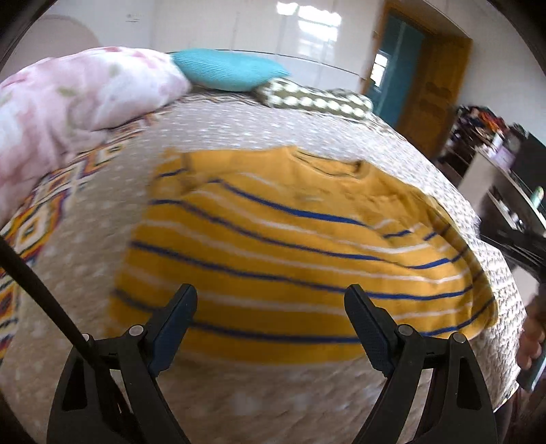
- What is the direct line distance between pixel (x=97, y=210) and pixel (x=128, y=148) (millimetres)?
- 183mm
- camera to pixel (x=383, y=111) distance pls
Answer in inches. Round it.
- 99in
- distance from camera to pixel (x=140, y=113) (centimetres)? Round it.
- 43cm
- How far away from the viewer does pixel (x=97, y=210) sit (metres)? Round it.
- 0.19m
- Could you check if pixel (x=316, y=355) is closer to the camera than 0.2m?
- yes
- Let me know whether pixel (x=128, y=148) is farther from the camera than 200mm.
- yes
